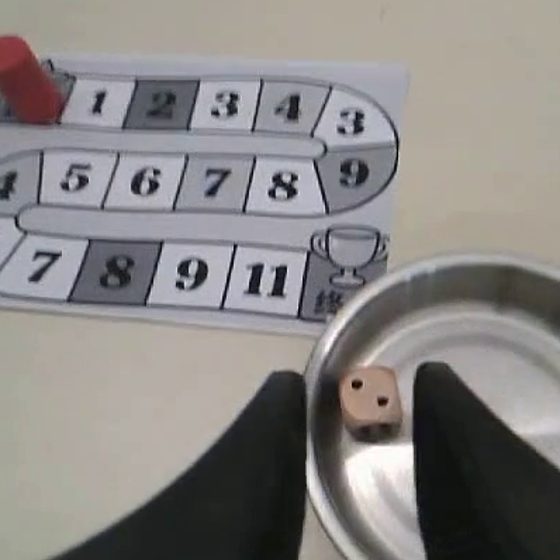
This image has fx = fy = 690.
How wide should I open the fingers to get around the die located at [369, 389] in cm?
2.9
